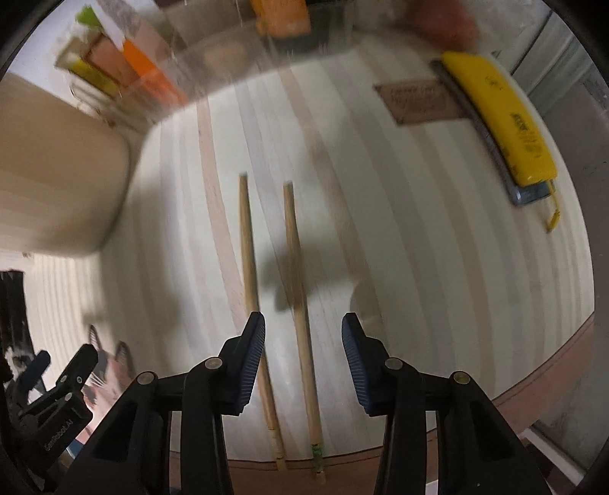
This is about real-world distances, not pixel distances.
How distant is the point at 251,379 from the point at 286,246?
0.093 meters

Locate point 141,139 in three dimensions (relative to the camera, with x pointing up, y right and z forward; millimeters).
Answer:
(131, -181, 188)

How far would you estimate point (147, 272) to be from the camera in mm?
172

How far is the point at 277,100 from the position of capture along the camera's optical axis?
16.5cm

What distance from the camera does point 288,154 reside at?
0.526ft

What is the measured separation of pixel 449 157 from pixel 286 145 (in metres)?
0.125

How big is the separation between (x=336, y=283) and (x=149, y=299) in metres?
0.158

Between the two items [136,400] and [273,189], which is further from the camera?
[273,189]

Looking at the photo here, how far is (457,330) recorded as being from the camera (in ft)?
0.440

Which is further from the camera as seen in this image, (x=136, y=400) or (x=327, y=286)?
(x=327, y=286)

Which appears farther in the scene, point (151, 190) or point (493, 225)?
point (151, 190)

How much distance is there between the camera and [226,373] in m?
0.073

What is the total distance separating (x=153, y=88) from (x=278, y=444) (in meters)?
0.328

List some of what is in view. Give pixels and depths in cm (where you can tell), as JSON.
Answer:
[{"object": "yellow case", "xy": [502, 114]}, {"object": "brown card", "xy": [419, 99], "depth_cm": 14.9}]

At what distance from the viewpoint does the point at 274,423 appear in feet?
0.485

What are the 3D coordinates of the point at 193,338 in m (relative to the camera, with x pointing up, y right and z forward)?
(-0.063, -0.088, 0.162)

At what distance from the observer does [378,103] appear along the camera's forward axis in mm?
154

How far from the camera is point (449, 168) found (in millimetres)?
143
